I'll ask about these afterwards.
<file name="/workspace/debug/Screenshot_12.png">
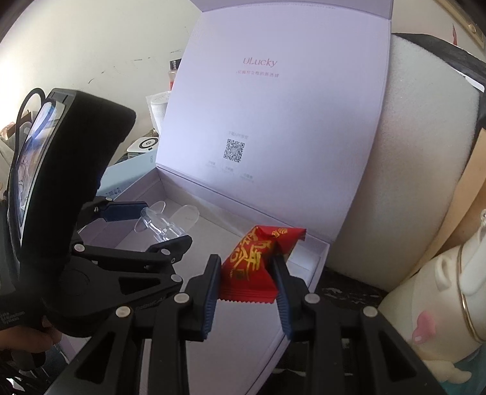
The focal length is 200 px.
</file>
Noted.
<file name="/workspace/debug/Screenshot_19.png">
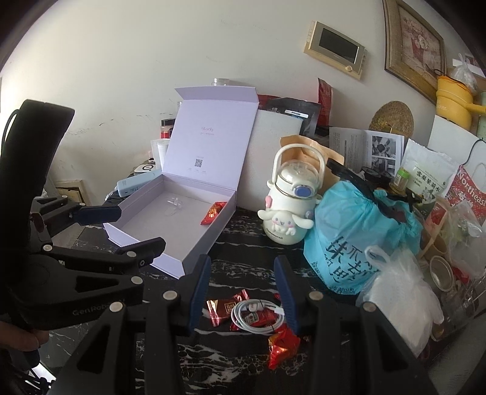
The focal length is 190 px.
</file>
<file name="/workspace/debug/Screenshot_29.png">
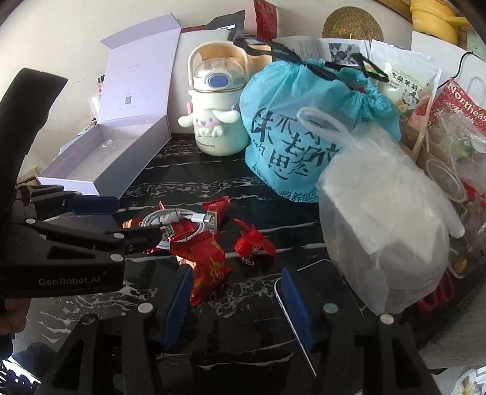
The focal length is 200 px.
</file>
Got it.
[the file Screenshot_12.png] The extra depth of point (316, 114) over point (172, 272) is 0.02 meters.
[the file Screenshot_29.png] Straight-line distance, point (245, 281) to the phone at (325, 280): 0.08 meters.
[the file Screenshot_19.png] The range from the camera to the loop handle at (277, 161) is 0.32 meters.
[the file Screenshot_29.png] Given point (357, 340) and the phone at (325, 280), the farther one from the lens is the phone at (325, 280).
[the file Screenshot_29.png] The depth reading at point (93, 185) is 0.22 meters.
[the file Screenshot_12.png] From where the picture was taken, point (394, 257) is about 0.14 meters away.
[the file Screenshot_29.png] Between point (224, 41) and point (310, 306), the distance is 0.35 meters.
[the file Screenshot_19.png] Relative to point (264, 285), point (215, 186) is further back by 0.14 meters.
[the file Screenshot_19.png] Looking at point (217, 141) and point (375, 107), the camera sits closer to point (217, 141).
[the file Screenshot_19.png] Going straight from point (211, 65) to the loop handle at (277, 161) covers 0.47 meters.
